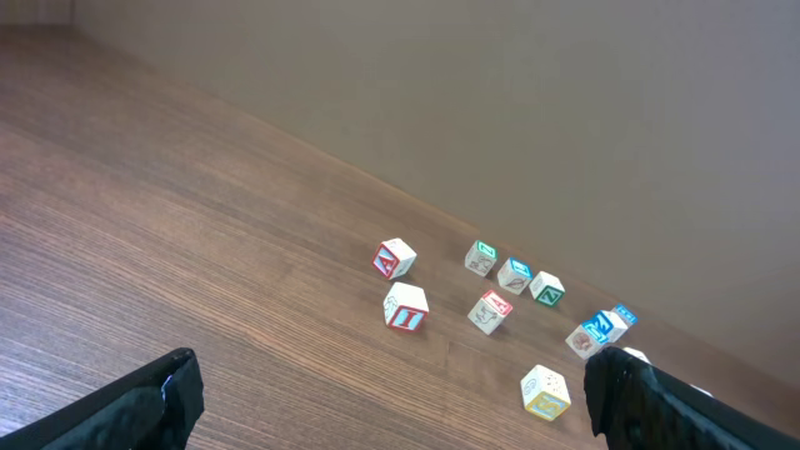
Operator: Suppose I rotate this shot 90° counterclockwise to make it portrait. Will the red-numbered cube at column 404, row 301 sit lower or higher in the frame than the green-faced cube at column 545, row 286?
Robot: Lower.
Operator: A hand sweeping in sideways from the left side of the frame would come level with which one first, the red-numbered cube at column 404, row 301 or the green-faced cube at column 545, row 286?
Robot: The red-numbered cube.
Operator: Suppose the photo is turned upside down. Does the green-faced cube at column 545, row 286 end up nearer the top than the cream cube at column 545, row 394?
Robot: No.
Operator: If the arm drove the camera straight at either of the cream cube at column 545, row 394 or the green-faced cube at column 545, row 286 at the same speed, which would leave less time to stop before impact?
Robot: The cream cube.
Operator: Is the claim 'the cream cube at column 545, row 394 is nearer the camera than the green-faced cube at column 545, row 286' true?
Robot: Yes.
Operator: If you read the image row by row starting at the bottom edge, which of the cream cube at column 545, row 394 or the red-numbered cube at column 404, row 301 comes up first?
Robot: The cream cube.
